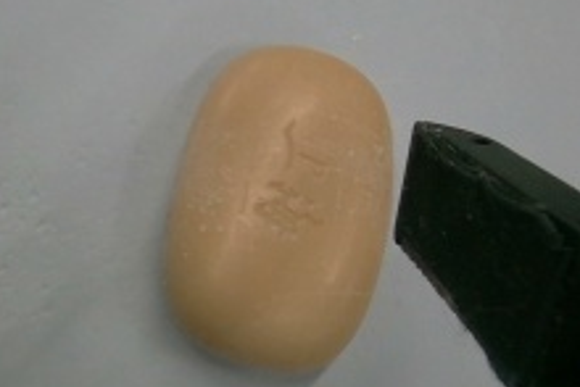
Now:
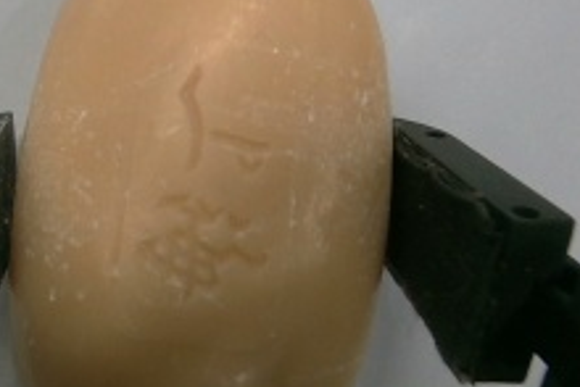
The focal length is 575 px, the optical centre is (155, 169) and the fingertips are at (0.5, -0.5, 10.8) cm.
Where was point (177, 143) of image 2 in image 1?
[279, 156]
